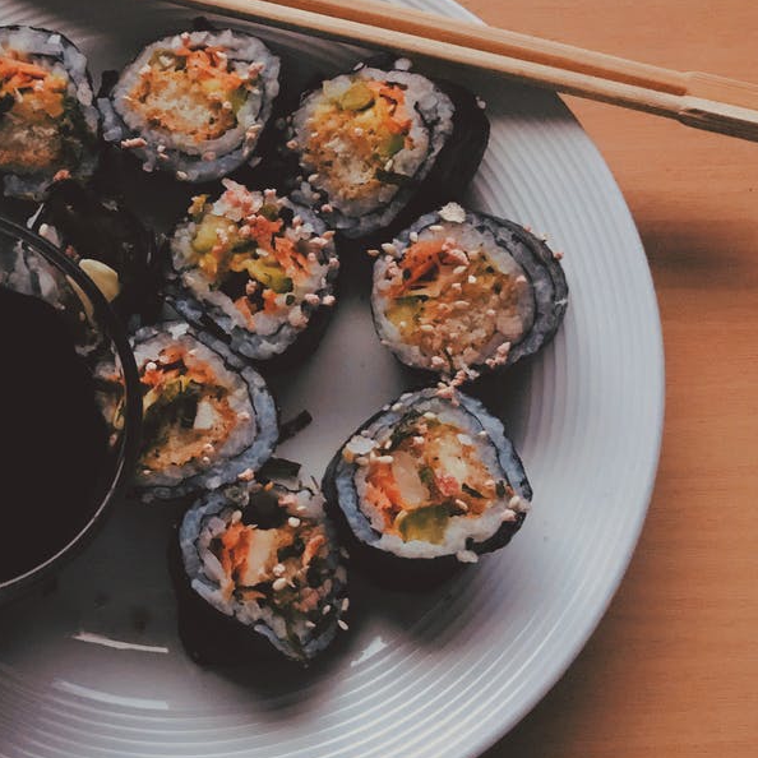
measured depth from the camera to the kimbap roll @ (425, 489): 37 centimeters
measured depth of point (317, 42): 39 centimeters
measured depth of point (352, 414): 39 centimeters
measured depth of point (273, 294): 38 centimeters
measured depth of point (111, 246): 38 centimeters
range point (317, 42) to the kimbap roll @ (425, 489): 11 centimeters
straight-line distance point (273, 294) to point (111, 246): 4 centimeters
